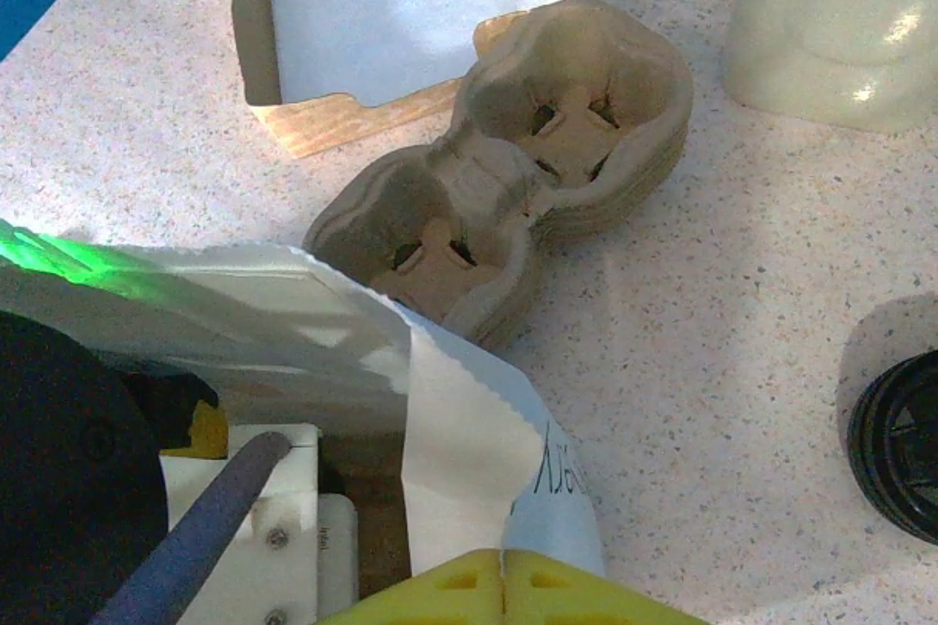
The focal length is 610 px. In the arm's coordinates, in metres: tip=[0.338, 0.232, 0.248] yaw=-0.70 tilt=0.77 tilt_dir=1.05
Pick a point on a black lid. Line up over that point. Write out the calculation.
Black lid: pixel (917, 435)
Where the gripper would land: (581, 551)
Gap right in the picture ≈ 0.155 m
Gap up in the picture ≈ 0.050 m
Picture right, in the arm's axes = (cos(yaw), sin(yaw)) = (cos(-0.70), sin(-0.70)) = (0.765, -0.644)
Picture up, in the arm's axes = (-sin(yaw), cos(yaw)) = (0.644, 0.765)
Move = gap right × picture right + gap up × picture up = 0.155 × (0.765, -0.644) + 0.050 × (0.644, 0.765) = (0.151, -0.062) m
Goal = tip + move = (0.338, 0.232) + (0.151, -0.062) = (0.489, 0.170) m
Distance to move = √(0.151² + (-0.062)²) = 0.163 m
Already lined up (within 0.02 m)? 0.163 ≥ 0.02, so no
